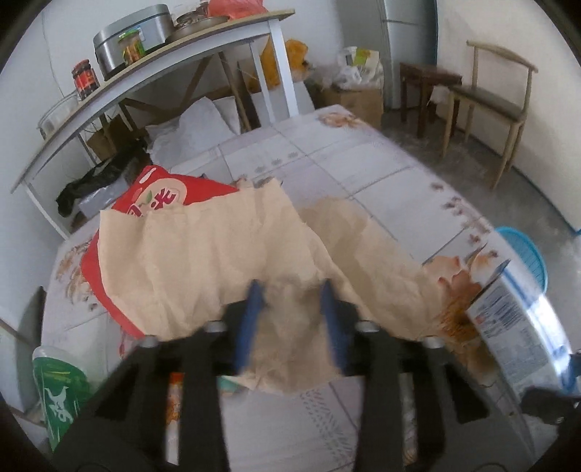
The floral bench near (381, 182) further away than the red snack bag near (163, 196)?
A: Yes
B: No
A: Yes

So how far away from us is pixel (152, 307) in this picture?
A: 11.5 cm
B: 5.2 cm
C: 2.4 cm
A: 11.5 cm

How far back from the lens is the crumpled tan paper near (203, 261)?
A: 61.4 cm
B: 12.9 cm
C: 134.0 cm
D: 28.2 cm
B: 12.9 cm

